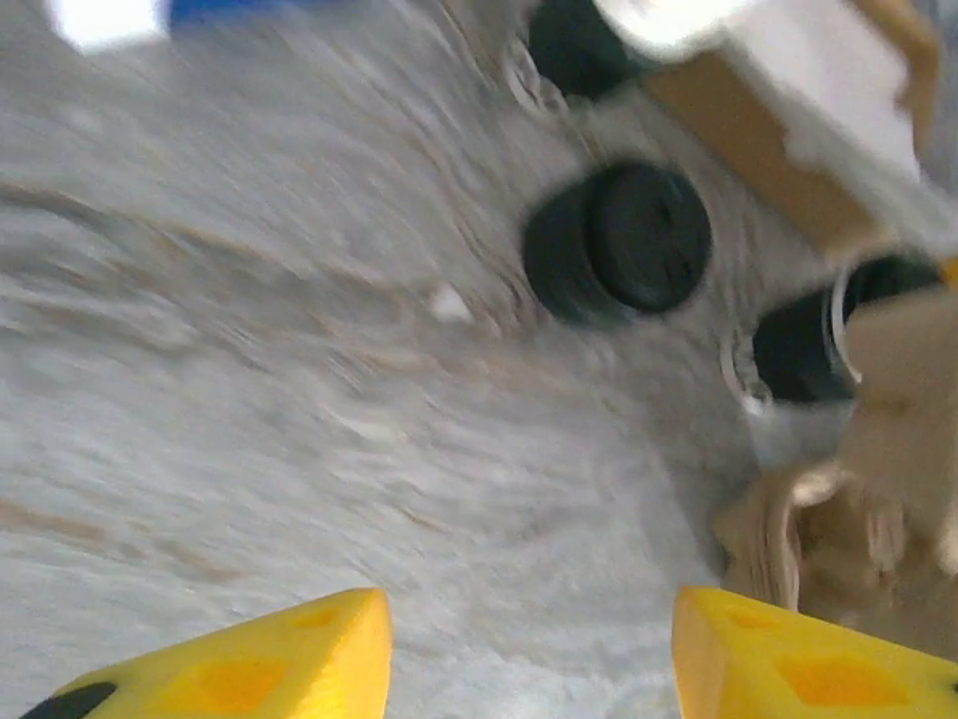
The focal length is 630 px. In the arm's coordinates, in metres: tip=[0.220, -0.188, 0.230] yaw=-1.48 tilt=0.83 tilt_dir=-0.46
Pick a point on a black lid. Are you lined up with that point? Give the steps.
Black lid: pixel (619, 238)
Going straight down, the gripper lands at: (287, 563)
Offset right in the picture ≈ 0.133 m
Offset up in the picture ≈ 0.156 m
Picture right, in the arm's axes = (cos(yaw), sin(yaw)) = (cos(-1.48), sin(-1.48)) = (0.091, -0.996)
Picture up, in the arm's axes = (-sin(yaw), cos(yaw)) = (0.996, 0.091)
Move = offset right × picture right + offset up × picture up = 0.133 × (0.091, -0.996) + 0.156 × (0.996, 0.091) = (0.167, -0.118) m
Target = tip + move = (0.220, -0.188) + (0.167, -0.118) = (0.387, -0.306) m
Length of the move = √(0.167² + (-0.118)²) = 0.204 m
Lined up (within 0.02 m)? 0.204 ≥ 0.02, so no
